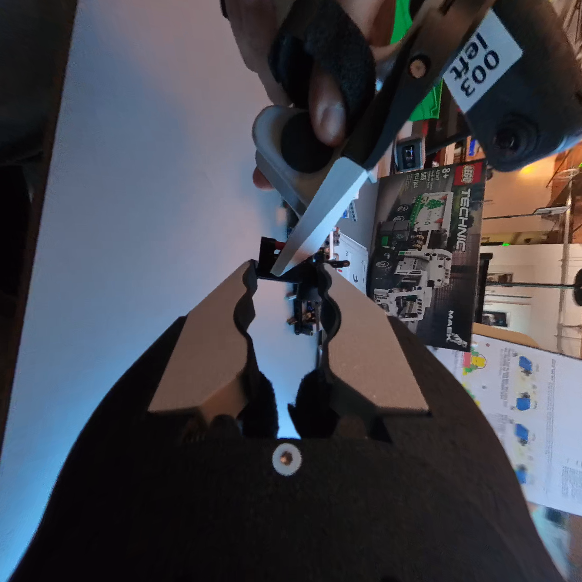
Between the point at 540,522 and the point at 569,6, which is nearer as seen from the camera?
the point at 569,6

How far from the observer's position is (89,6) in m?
0.13

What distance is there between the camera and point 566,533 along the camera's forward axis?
433.0 cm

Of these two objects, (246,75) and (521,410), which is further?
(521,410)

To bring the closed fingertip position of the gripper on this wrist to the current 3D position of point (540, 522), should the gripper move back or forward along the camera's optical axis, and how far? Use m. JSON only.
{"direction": "forward", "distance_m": 4.448}

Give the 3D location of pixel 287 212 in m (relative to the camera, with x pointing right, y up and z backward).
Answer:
(-0.004, 0.093, -0.288)

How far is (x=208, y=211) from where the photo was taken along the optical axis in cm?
20.2

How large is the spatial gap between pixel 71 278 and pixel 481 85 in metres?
0.25

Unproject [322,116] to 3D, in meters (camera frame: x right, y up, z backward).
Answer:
(0.013, 0.074, -0.103)

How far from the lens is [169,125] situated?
171 millimetres

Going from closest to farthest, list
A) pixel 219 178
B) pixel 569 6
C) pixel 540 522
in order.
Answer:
pixel 219 178
pixel 569 6
pixel 540 522

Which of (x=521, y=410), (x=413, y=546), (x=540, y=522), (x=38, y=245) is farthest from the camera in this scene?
(x=540, y=522)

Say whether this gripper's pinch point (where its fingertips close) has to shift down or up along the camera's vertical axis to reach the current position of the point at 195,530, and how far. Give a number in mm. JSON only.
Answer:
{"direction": "down", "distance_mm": 55}

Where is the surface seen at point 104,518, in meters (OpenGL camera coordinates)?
(-0.032, -0.039, -0.042)

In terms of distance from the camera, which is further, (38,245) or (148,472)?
(38,245)

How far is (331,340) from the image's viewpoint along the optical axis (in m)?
0.09

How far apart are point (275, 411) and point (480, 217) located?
0.47 metres

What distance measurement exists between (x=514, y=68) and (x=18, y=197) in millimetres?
465

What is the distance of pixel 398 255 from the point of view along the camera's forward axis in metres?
0.50

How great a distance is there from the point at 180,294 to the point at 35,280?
0.08 metres

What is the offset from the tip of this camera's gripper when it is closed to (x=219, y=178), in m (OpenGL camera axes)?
(-0.060, 0.081, -0.056)

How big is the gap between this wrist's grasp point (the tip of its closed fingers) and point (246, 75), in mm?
198

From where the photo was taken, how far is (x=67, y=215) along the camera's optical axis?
0.13 m

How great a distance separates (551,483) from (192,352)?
72.4 centimetres

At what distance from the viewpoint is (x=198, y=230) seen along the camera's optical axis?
0.644 feet

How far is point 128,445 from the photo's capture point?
0.182 feet

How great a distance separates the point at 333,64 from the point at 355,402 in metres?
0.12
